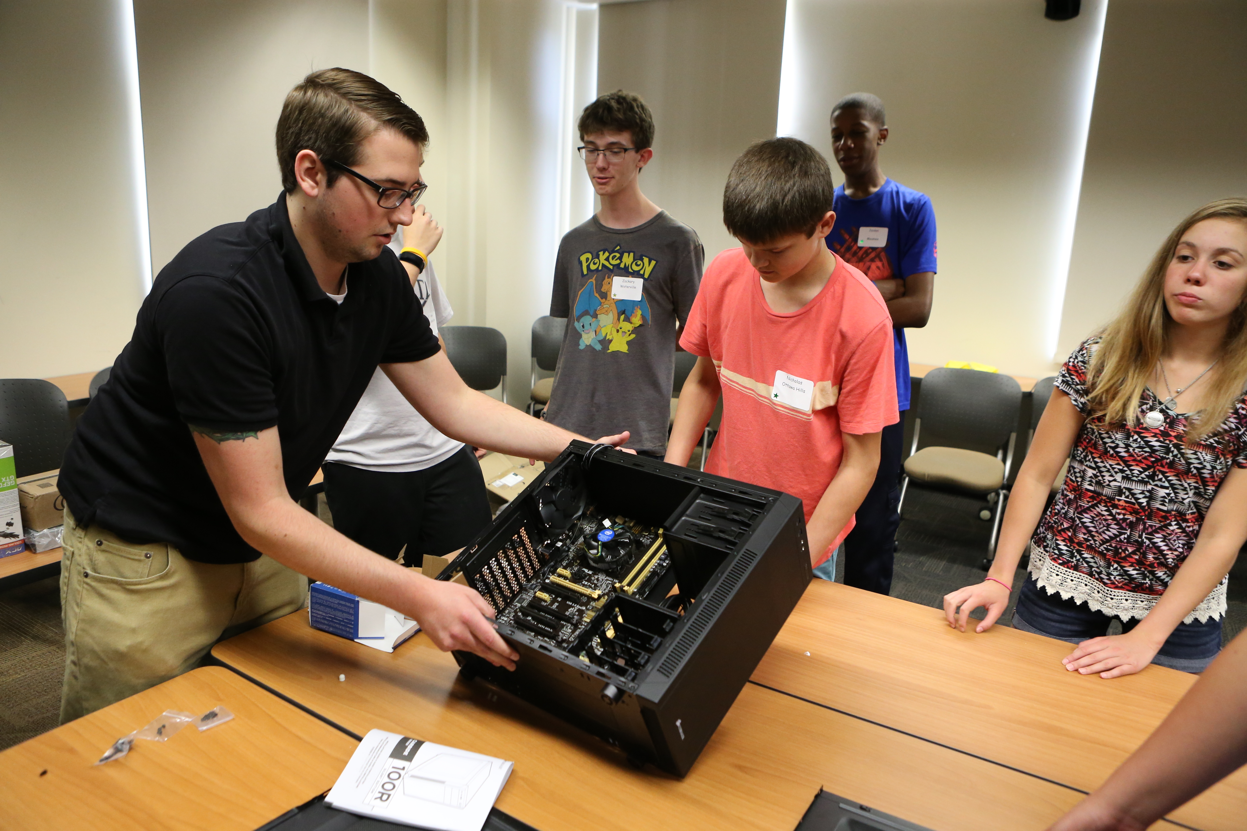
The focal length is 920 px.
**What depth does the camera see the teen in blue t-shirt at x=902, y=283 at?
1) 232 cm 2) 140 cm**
1

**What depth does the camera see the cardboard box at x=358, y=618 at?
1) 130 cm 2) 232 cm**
1

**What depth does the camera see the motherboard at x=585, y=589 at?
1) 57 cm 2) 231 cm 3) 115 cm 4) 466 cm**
3

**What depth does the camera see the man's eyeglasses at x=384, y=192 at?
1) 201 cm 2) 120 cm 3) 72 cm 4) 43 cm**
2

